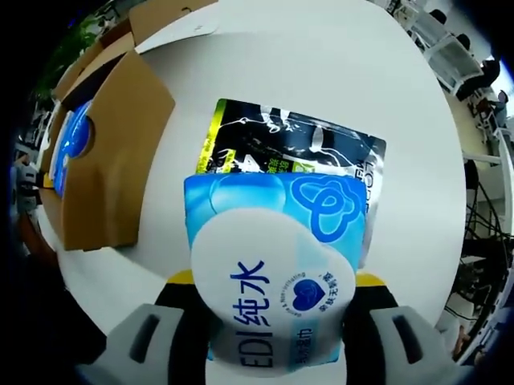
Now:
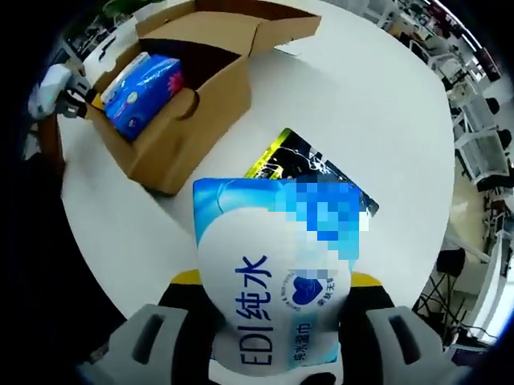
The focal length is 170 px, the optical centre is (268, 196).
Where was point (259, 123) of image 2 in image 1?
[190, 114]
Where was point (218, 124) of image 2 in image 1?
[139, 138]
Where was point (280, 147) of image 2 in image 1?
[221, 125]
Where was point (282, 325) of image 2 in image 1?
moved
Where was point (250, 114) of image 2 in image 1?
[177, 109]
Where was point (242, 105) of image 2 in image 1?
[160, 104]
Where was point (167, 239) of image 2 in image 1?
[152, 291]
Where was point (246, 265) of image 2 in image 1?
moved
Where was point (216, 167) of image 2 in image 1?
[161, 188]
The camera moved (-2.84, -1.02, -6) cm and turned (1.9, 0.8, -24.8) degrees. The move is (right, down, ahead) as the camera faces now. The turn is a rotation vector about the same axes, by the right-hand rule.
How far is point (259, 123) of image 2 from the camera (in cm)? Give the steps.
Match in image 1: (190, 114)
Lens distortion: too large to triangulate
Depth ~ 20.6 cm
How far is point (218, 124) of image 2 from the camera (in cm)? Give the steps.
Match in image 1: (139, 138)
Lens distortion: too large to triangulate
Depth ~ 17.0 cm
